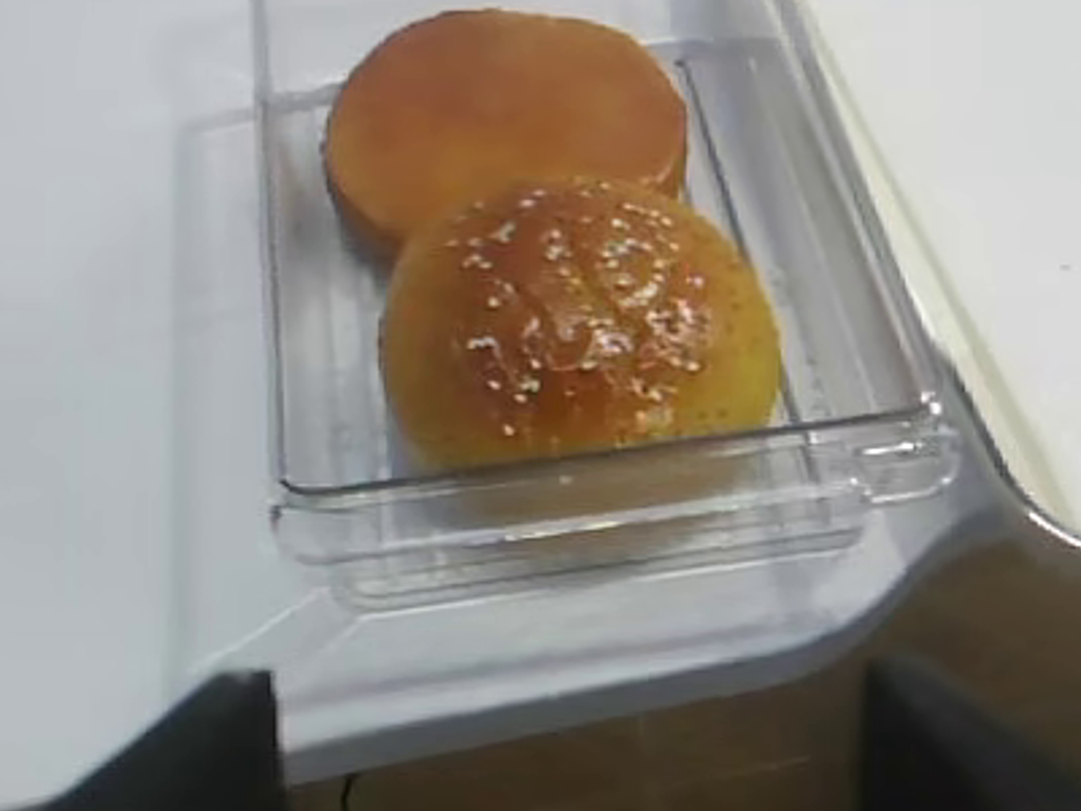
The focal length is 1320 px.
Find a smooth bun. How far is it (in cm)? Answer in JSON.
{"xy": [504, 123], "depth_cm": 34.5}
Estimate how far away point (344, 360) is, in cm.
33.2
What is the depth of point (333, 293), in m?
0.34
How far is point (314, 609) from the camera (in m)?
0.29
